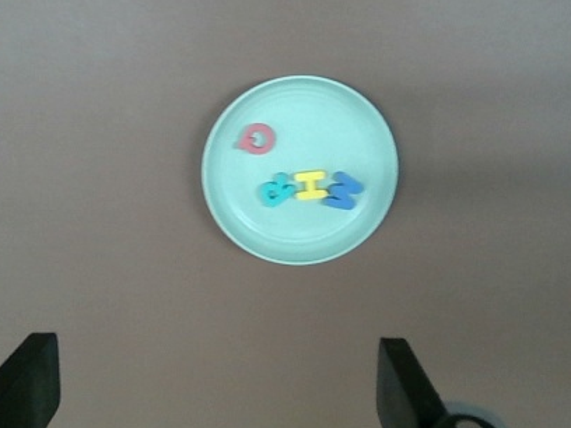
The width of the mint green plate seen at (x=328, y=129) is 201 millimetres.
